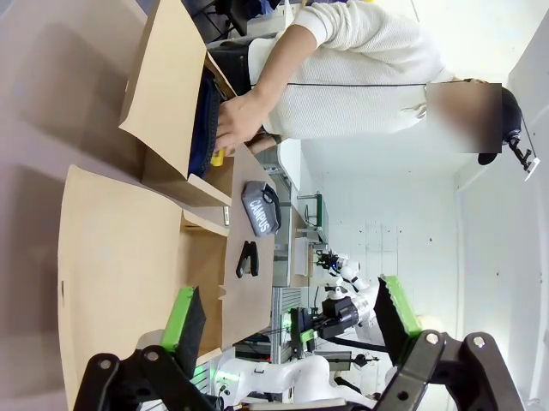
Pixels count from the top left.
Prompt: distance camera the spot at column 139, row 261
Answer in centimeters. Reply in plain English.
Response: The spot at column 139, row 261 lies at roughly 33.1 cm from the camera.

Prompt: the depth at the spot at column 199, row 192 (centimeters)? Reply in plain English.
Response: Measured from the camera, the spot at column 199, row 192 is 50.2 cm away.

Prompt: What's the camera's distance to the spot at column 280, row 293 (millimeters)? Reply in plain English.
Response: The z-distance from the camera to the spot at column 280, row 293 is 2067 mm.

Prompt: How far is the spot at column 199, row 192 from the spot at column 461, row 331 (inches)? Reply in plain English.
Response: The distance from the spot at column 199, row 192 to the spot at column 461, row 331 is 131.9 in.

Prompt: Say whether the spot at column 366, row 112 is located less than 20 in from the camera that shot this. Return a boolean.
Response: False

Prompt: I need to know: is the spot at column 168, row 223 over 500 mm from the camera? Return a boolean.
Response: False

